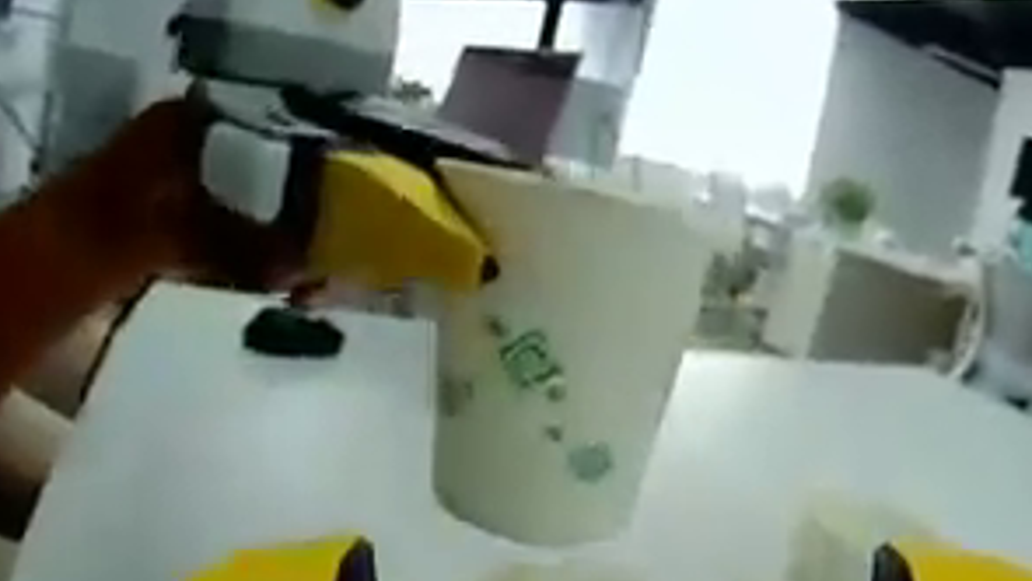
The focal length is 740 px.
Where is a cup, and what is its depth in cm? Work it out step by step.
Position in the image: (557, 362)
Opposite edges: (438, 345), (673, 379)
Size in pixels = √((673 - 438)² + (379 - 345)²) = 237 px
Physical size ≈ 5.6 cm
Distance = focal length × physical size / size in pixels = 740 × 5.6 / 237 = 17.5 cm
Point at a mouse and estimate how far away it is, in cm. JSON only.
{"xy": [278, 330], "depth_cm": 61.7}
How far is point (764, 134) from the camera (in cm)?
607.7
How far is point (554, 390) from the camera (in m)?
0.16
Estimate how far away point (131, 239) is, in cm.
26.1
